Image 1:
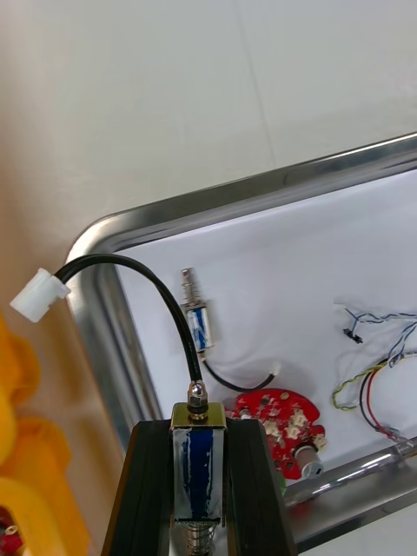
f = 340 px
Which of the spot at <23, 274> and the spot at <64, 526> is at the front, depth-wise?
spot at <64, 526>
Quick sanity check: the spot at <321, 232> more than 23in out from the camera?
No
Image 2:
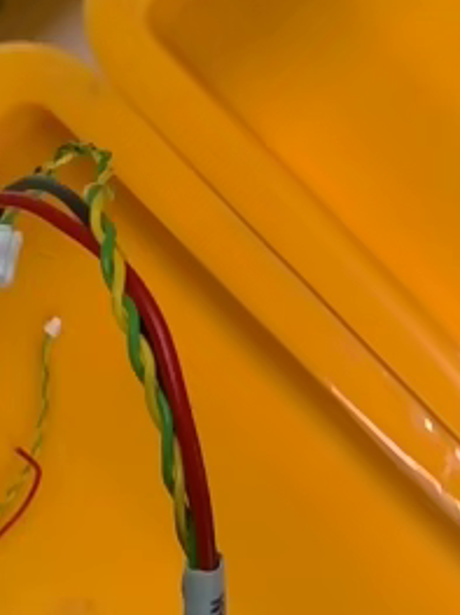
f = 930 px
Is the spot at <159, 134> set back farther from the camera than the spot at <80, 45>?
No
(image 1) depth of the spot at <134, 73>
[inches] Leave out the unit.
8.3
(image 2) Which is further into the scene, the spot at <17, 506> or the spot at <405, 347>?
spot at <17, 506>
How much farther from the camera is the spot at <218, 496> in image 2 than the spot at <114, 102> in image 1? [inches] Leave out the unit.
4.3
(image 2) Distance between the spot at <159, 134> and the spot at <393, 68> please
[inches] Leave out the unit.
3.9
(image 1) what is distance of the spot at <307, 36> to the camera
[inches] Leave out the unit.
8.8
